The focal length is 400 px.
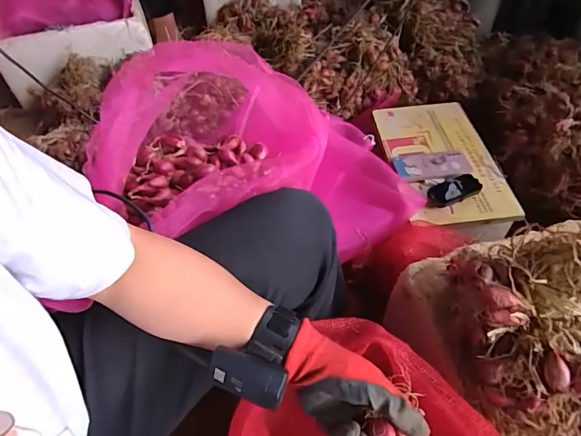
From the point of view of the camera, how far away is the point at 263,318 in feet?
1.24

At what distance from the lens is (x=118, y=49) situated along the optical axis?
1.33 m

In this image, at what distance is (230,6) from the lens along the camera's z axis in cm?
156.3

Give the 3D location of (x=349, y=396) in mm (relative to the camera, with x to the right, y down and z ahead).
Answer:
(54, 165, 367)

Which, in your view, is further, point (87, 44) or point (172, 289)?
point (87, 44)

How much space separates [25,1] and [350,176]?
1.25 meters

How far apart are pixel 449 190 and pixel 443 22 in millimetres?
770

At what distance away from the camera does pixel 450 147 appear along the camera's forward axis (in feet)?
3.17

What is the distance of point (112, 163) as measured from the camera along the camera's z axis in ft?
1.69

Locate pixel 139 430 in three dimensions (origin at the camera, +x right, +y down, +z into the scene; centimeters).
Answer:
(-15.2, 21.4, 40.1)

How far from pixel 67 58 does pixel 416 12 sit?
3.632 feet

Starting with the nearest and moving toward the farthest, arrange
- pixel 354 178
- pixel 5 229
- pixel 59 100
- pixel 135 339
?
pixel 5 229
pixel 135 339
pixel 354 178
pixel 59 100

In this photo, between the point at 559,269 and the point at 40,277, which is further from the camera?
the point at 559,269

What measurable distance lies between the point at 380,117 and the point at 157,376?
0.86 meters

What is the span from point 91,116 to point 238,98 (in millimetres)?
497

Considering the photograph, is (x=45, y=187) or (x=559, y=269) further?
(x=559, y=269)

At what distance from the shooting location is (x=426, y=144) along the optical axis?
981mm

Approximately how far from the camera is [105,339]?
400mm

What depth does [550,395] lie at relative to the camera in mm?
414

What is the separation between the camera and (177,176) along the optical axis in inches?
24.07

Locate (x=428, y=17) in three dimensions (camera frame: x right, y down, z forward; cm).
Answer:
(44.7, -65.1, 129.4)

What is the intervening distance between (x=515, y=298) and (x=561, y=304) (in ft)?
0.16

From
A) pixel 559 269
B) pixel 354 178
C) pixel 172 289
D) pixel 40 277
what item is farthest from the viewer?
pixel 354 178
